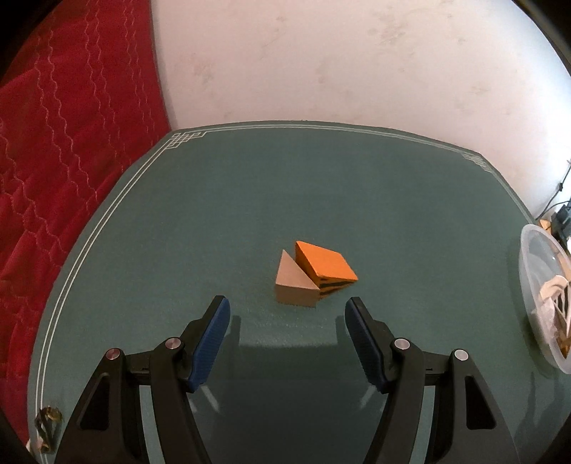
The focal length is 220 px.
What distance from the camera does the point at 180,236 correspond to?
20.5cm

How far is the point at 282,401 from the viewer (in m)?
0.111

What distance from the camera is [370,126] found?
38.5 cm

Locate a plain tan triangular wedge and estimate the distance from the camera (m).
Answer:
(294, 284), 0.136 m

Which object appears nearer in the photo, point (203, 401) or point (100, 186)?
point (203, 401)

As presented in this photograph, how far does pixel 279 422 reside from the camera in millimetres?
102

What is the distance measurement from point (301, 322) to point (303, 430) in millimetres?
78

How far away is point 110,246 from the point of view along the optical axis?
199 millimetres

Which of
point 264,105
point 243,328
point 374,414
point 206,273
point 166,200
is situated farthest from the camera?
point 264,105

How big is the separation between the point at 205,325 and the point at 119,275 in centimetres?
16.0

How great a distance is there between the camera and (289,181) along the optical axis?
257 mm

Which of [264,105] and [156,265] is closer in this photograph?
[156,265]

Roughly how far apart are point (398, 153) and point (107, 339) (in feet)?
1.478

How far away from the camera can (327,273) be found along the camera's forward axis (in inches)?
5.32

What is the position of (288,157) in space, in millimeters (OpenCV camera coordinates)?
(4, -120, 296)

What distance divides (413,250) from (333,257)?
3.48 inches

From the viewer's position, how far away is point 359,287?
6.44 inches

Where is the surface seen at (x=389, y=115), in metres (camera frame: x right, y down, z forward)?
(0.225, -0.273, 0.381)
